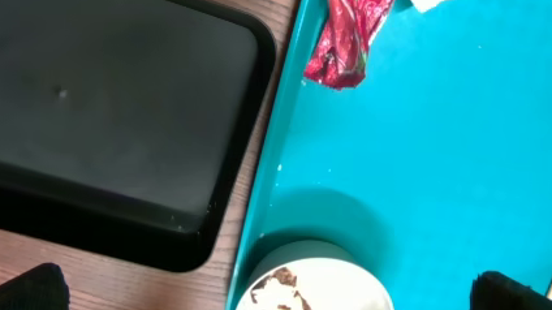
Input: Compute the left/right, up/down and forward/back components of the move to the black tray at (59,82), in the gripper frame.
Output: left: 148 mm, down: 23 mm, forward: 211 mm
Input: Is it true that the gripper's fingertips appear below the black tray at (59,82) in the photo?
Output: yes
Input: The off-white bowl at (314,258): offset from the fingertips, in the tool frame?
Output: right: 32 mm, down: 142 mm, forward: 168 mm
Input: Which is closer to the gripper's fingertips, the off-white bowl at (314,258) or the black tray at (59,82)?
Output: the off-white bowl
